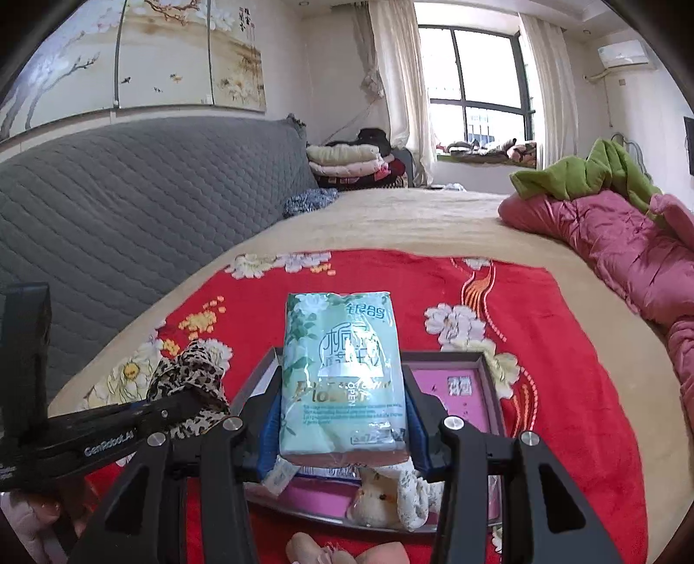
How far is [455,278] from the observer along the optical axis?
0.508 metres

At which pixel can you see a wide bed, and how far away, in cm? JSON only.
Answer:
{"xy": [434, 226], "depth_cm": 88.7}

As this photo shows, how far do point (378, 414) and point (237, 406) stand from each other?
26.8cm

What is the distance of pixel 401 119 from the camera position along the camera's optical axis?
6.794 feet

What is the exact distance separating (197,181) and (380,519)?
3.302 ft

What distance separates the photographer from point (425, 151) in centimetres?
213.7

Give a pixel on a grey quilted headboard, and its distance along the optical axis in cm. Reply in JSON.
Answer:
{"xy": [130, 195], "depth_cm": 51.2}

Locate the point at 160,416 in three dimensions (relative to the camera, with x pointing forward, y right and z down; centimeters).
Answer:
(13.4, -12.2, 7.5)

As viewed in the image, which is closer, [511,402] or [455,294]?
[511,402]

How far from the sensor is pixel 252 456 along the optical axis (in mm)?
67

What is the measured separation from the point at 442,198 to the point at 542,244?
72.9cm

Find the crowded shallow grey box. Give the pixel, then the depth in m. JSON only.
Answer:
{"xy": [470, 406], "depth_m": 0.276}

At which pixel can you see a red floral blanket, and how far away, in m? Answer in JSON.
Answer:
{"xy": [542, 347], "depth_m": 0.324}

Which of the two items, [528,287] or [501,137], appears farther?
[501,137]

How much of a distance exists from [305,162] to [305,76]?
1.361 m

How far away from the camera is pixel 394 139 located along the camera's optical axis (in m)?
2.179

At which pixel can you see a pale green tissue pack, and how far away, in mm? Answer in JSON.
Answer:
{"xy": [343, 373], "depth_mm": 96}

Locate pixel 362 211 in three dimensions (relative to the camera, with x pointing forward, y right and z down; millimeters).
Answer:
(1139, 82, -409)

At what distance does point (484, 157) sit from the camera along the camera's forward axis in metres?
2.168

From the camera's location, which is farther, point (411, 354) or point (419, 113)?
point (419, 113)

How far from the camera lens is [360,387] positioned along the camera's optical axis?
93 millimetres

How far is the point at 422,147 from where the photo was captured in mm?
2132

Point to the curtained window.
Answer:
(477,87)
